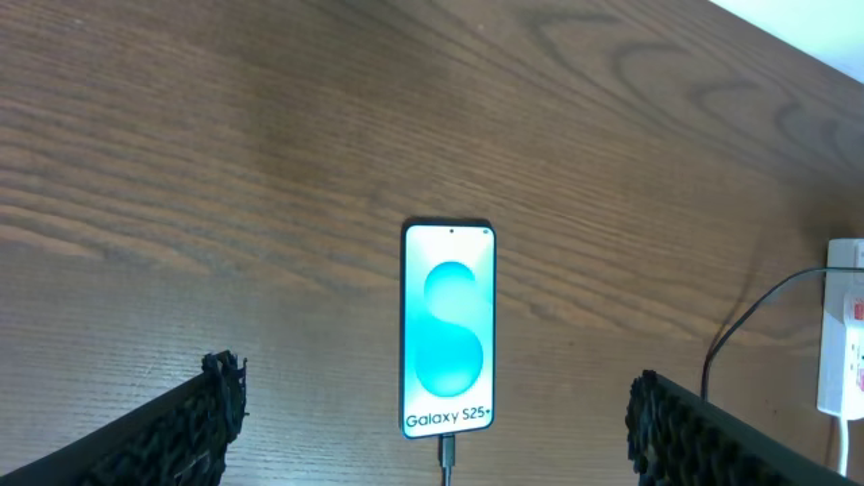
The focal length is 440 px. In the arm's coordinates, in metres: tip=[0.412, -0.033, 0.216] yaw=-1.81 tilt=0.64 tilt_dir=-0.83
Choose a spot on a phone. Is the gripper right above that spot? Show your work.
Phone: at (448, 245)
Spot straight below the gripper: (307, 309)
Gap right in the image ≈ 0.100 m
Gap up in the image ≈ 0.048 m
Image right, in the arm's axes = (cos(yaw), sin(yaw)) = (cos(-1.81), sin(-1.81)) = (-0.237, -0.972)
Image up, in the arm's axes = (-sin(yaw), cos(yaw)) = (0.972, -0.237)
Move = gap right * image right + gap up * image up = 0.100 * (-0.237, -0.972) + 0.048 * (0.972, -0.237) = (0.023, -0.109) m
Goal = tip + move = (0.412, -0.033) + (0.023, -0.109) = (0.435, -0.142) m
Distance to move = sqrt(0.023^2 + (-0.109)^2) = 0.111 m
Lined up (within 0.02 m)? 0.111 >= 0.02, so no
